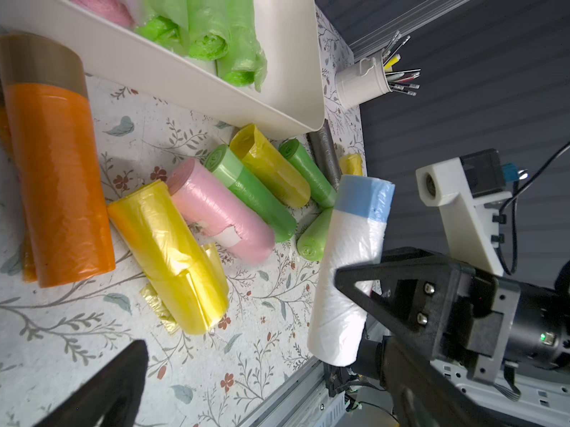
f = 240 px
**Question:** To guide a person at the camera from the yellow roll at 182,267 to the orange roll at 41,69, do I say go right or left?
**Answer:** left

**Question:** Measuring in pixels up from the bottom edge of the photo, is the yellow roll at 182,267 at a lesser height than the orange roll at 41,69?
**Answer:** yes

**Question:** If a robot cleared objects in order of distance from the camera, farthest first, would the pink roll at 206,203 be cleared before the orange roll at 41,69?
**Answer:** yes

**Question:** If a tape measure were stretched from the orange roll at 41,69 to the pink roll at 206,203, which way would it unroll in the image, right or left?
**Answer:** right

